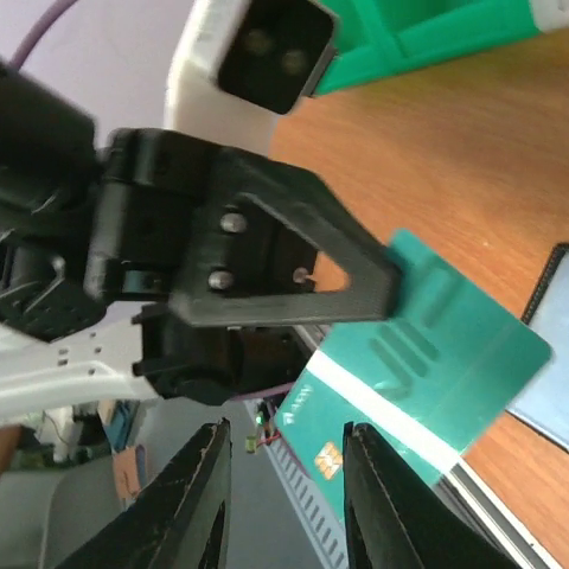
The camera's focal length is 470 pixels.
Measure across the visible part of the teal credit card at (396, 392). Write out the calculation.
Actual span: about 5.3 cm
Opposite edges: (327, 337), (466, 449)
Span in the image = sqrt((466 - 327)^2 + (449 - 337)^2) = 179 px
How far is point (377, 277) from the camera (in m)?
0.13
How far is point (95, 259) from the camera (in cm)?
16.8
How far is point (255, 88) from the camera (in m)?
0.18
